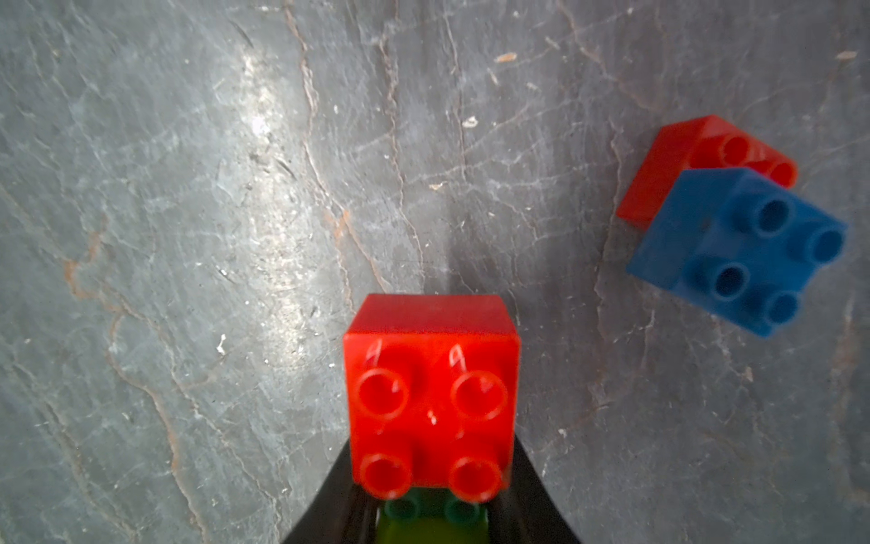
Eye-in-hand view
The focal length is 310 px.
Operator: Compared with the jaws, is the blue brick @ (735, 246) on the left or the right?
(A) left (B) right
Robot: (B)
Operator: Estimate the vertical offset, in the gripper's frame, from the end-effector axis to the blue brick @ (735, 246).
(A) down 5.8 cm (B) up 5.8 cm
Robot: (B)
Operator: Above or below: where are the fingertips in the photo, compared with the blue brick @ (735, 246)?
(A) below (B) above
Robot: (A)
